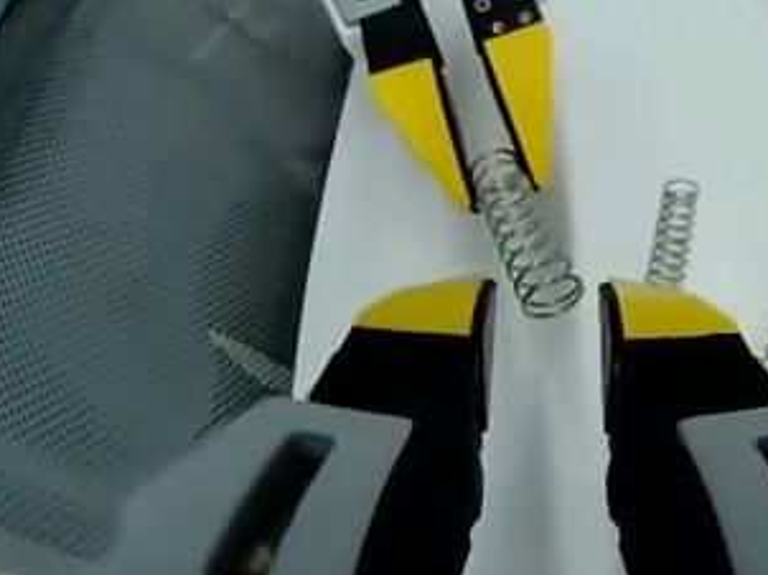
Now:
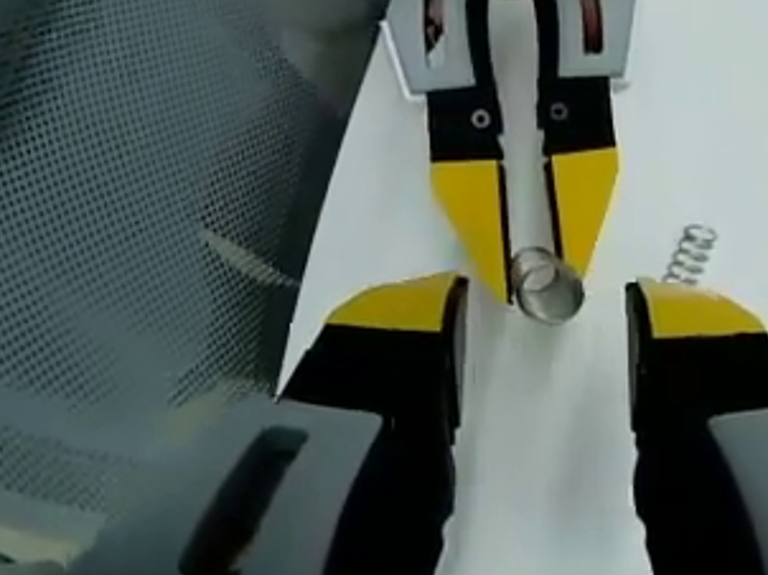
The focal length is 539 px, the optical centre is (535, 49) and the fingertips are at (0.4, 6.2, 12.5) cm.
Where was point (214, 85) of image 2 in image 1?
[196, 172]
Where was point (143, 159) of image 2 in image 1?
[133, 233]
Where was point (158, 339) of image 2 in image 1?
[154, 412]
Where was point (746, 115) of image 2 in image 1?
[700, 80]
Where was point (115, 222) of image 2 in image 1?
[107, 288]
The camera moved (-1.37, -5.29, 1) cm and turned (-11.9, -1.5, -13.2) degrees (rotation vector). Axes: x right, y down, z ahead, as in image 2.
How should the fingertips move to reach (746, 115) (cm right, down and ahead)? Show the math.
Match in image 1: (700, 80)
Lens distortion: small
With the camera's turn undone = (700, 80) rotated by (11.9, 1.5, 13.2) degrees = (717, 7)
Disparity in y = 7 - 115 = -108 px
Pixels from centre = 7 - 49 = -42 px
Depth = (focal length × move down - pixels from centre × move ahead) / disparity = (539 × (-5.29) - (-42) × 1) / (-108) = (-2851.31 - (-42)) / (-108) = -2809.31 / (-108) = 26.0 cm
Right of the camera ≈ 10.8 cm
Down from the camera ≈ 3.4 cm
Offset = (right, down, depth) - fingertips = (10.8, 3.4, 26.0) - (0.4, 6.2, 12.5) = (10.4, -2.8, 13.5) cm
Would the fingertips close on that exact spot? no
